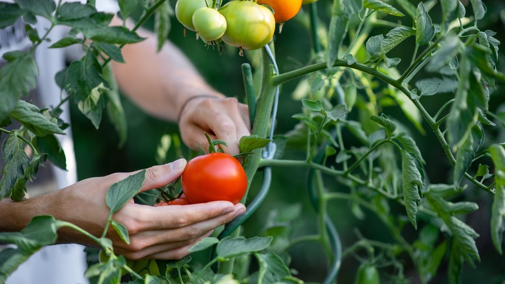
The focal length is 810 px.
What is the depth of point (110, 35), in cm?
81.3
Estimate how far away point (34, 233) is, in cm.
79.2
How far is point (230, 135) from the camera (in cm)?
99.2
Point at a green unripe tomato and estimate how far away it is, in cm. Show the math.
Pixel: (209, 24)
Endpoints: (197, 10), (220, 37)
Span in pixels = √((220 - 197)² + (37 - 10)²) = 35 px
Actual span ≈ 3.7 cm
Depth = focal length · actual span / span in pixels = 810 · 3.7 / 35 = 85.6 cm
